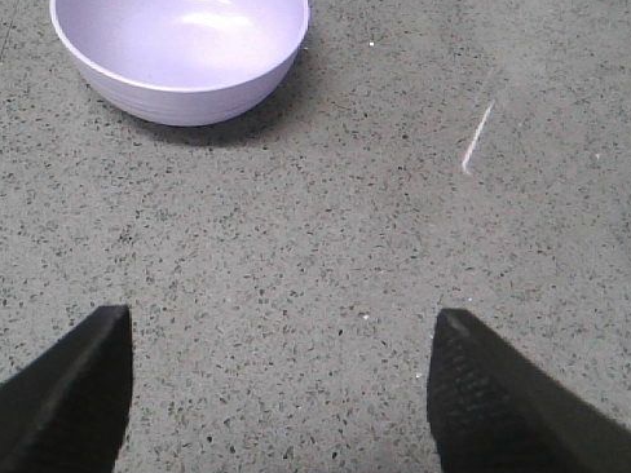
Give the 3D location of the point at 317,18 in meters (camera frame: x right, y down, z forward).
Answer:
(0.002, -0.148, 0.427)

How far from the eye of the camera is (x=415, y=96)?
399 millimetres

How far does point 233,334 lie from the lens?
0.973 ft

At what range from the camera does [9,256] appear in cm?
30.2

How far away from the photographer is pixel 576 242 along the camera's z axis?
35.2cm

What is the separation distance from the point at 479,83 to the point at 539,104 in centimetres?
3.9

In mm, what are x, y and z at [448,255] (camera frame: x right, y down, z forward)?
(68, 9, 336)

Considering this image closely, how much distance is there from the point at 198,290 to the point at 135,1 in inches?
7.22

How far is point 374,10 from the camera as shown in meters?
0.44

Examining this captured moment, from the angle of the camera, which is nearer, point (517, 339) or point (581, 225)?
point (517, 339)

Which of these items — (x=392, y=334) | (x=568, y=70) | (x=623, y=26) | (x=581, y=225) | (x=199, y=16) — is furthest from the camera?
(x=623, y=26)

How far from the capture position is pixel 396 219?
0.34m

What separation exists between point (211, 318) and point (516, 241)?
0.543ft

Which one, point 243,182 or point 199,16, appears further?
point 199,16

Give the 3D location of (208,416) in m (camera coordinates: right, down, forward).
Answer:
(-0.045, 0.076, 0.275)

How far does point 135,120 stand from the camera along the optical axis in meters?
0.36

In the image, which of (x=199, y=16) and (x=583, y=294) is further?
(x=199, y=16)

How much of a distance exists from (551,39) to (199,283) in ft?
1.00

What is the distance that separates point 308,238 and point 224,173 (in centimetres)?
5.9

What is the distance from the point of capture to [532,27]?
0.45 m

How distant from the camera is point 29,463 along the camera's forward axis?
7.3cm

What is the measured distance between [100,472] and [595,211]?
1.076 ft

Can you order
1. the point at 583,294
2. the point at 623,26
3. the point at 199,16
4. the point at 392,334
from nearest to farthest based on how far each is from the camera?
the point at 392,334 → the point at 583,294 → the point at 199,16 → the point at 623,26
